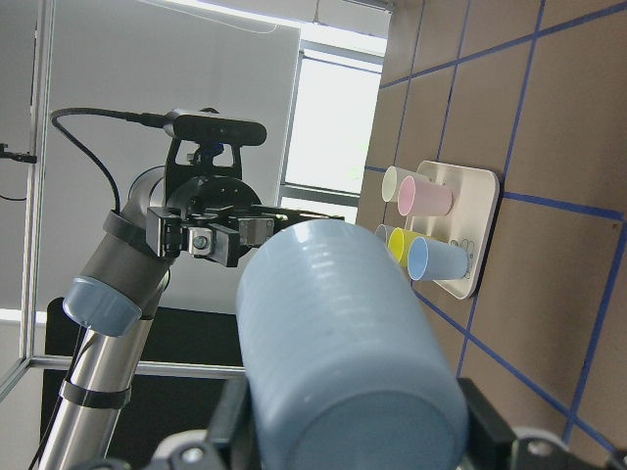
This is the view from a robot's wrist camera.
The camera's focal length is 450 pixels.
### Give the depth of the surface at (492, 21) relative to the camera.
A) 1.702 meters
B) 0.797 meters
B

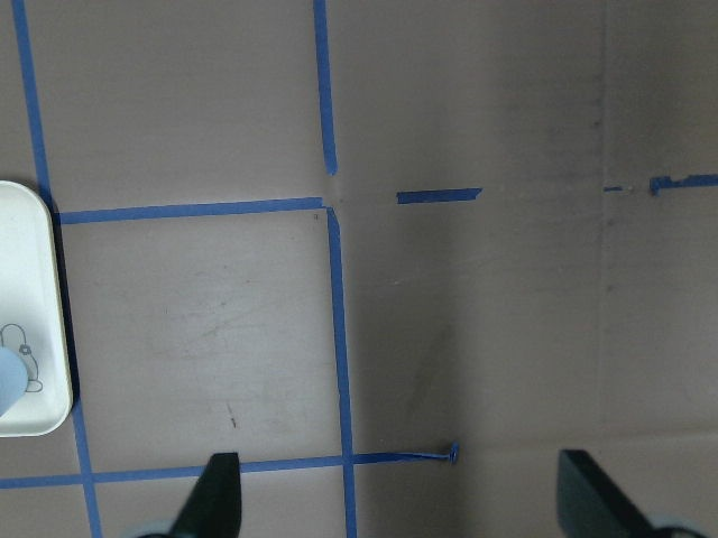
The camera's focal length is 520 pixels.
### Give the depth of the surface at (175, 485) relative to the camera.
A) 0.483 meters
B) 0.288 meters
A

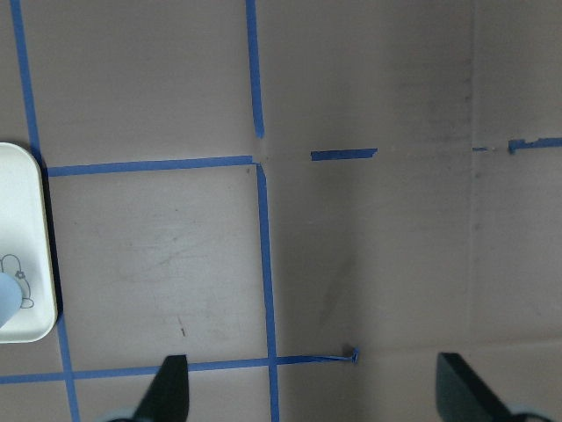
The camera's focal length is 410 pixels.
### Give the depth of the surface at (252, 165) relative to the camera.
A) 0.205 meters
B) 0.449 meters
B

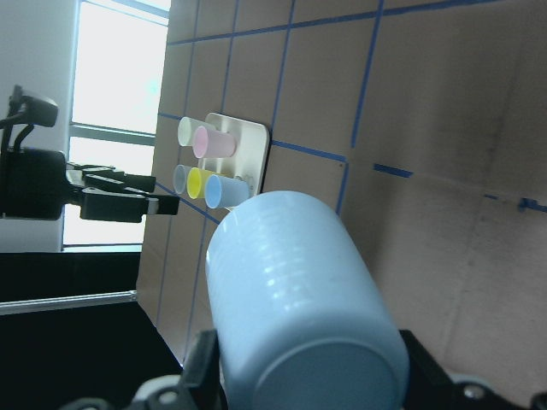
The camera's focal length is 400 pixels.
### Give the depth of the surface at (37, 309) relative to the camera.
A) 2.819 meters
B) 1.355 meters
B

